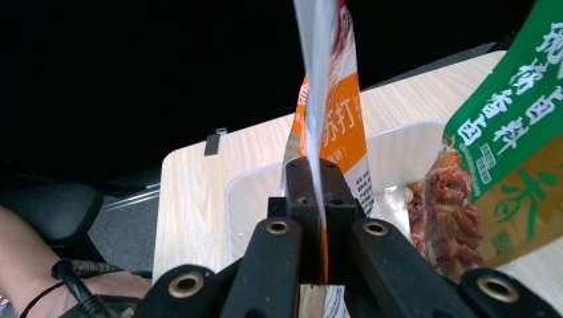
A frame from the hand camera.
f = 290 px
ok so the spot at (199, 170) and the spot at (335, 138), which one is further away from the camera in this shot
=> the spot at (199, 170)
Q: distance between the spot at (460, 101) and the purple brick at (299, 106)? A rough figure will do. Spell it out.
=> not found
What's the range from the camera to the spot at (258, 163)? A rough figure will do. Spell it out.
=> forty-three centimetres
